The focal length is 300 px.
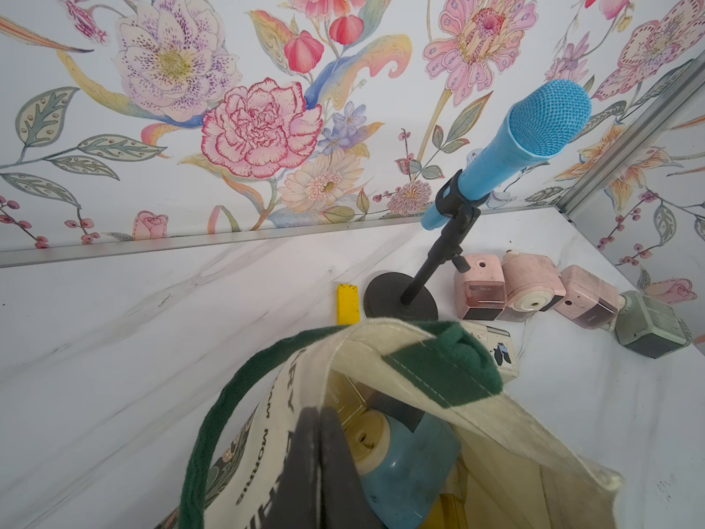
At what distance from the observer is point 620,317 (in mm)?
543

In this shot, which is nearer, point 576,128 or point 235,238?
point 576,128

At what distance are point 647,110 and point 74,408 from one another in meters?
1.010

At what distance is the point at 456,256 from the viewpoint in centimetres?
34.3

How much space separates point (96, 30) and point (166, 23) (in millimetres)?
61

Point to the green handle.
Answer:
(207, 437)

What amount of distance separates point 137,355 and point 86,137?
0.237m

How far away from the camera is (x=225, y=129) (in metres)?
0.347

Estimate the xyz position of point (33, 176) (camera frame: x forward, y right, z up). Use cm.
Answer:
(30.5, -37.3, 9.7)

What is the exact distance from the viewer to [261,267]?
430 mm

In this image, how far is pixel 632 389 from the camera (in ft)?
1.599

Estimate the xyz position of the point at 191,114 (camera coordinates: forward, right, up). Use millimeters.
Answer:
(320, -186, 162)

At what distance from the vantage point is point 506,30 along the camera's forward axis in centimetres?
39.7

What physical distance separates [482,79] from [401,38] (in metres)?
0.152

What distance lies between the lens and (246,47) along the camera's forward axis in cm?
29.6

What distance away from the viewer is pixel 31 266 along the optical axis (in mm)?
338

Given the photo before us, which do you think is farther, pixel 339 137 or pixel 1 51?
pixel 339 137

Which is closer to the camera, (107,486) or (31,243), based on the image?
(107,486)
